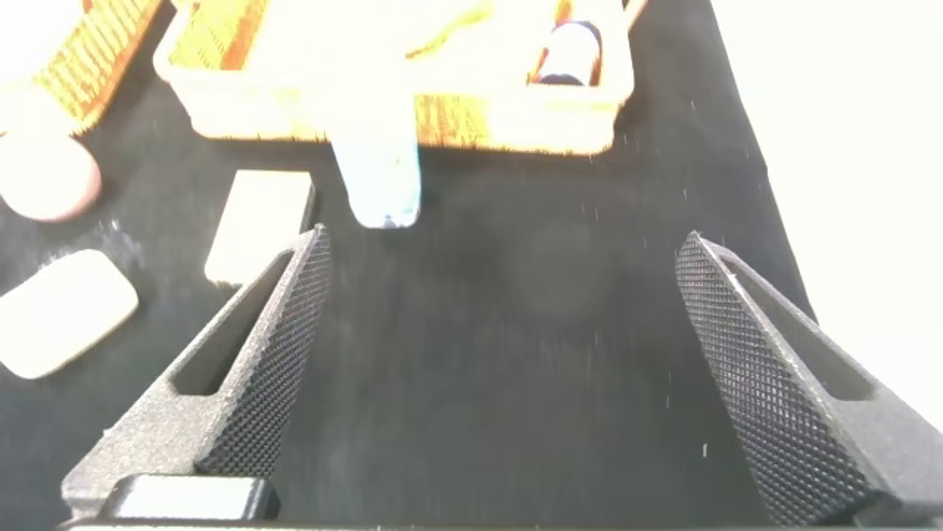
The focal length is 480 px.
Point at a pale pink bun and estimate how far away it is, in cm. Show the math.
Pixel: (50, 176)
Endpoints: (50, 136), (50, 220)
Size in pixels = 220 - 136 = 84 px
Actual size ~ 6.7 cm
Distance from the camera = focal length * actual size / size in pixels = 480 * 6.7 / 84 = 38.3 cm
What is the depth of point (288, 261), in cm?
11.4
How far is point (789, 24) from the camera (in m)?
0.466
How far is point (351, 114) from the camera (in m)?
0.292
